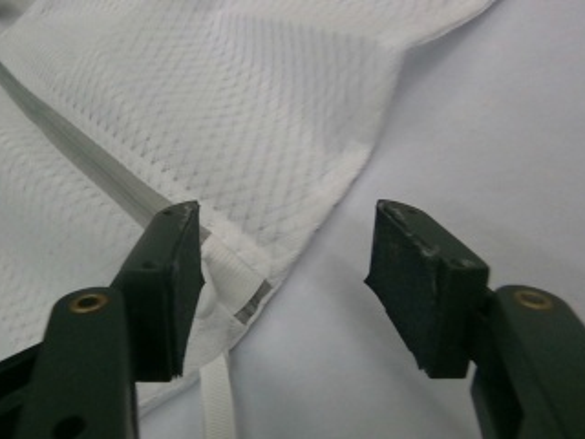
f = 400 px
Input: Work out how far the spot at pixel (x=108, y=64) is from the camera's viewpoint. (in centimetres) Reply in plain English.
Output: Maybe 22.3 cm.
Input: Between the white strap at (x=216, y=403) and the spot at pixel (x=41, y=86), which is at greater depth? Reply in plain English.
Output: The spot at pixel (x=41, y=86), it's more distant.
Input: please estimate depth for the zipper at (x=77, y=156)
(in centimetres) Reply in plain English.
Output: Roughly 20.3 cm from the viewpoint.
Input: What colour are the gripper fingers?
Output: Black.
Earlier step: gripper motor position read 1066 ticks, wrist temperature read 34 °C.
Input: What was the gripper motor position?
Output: 1066 ticks.
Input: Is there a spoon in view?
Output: No, there isn't.
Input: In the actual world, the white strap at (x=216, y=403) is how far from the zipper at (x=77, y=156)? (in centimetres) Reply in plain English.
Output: Around 14.8 cm.
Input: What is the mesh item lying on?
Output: The mesh item is lying on a smooth, pale surface.
